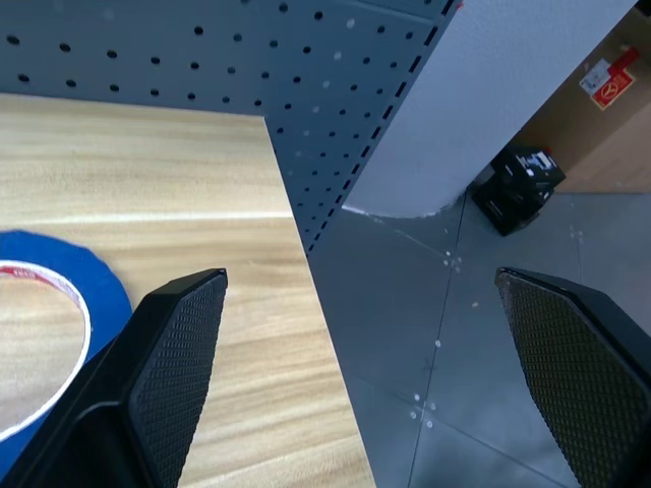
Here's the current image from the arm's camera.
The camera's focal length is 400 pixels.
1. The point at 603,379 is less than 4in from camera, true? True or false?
True.
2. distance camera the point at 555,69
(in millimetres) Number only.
745
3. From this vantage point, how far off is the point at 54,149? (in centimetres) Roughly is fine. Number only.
24
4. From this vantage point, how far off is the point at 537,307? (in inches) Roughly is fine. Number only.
3
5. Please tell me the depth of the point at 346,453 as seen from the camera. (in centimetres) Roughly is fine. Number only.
19
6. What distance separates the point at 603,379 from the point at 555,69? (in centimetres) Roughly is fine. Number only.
86
